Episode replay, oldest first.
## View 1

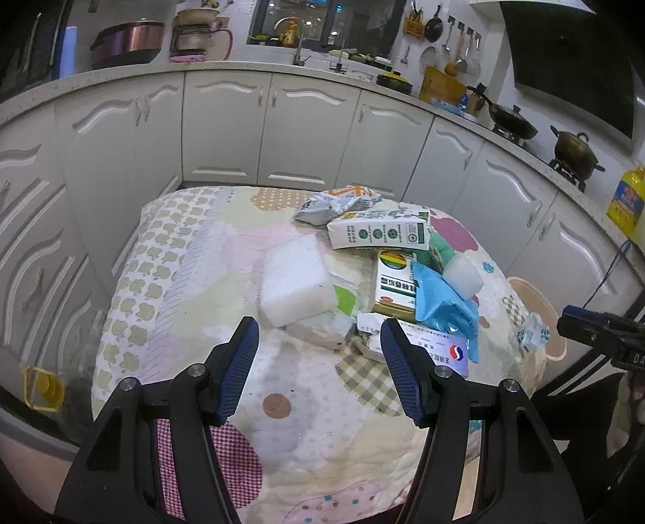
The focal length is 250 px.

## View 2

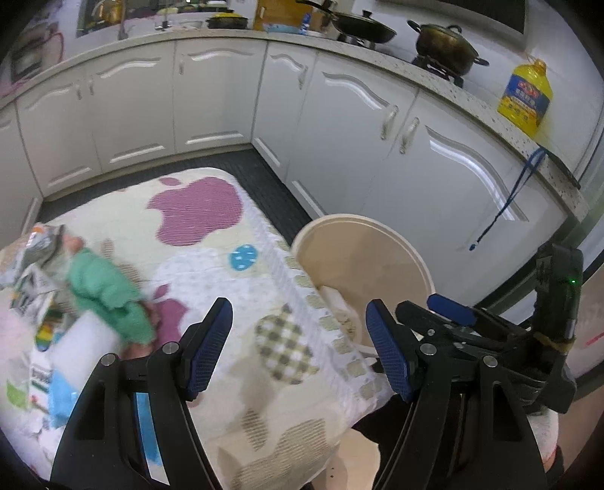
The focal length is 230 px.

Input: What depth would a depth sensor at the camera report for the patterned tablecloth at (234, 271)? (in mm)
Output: 232
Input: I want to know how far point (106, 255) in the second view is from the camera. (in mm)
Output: 201
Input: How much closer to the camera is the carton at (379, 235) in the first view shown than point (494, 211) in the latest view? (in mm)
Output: 88
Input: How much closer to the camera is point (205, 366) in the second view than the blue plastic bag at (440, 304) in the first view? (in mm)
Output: 142
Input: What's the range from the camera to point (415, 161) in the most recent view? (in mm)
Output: 504
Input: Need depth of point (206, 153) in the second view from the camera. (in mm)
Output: 1213
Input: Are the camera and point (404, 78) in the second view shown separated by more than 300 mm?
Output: Yes
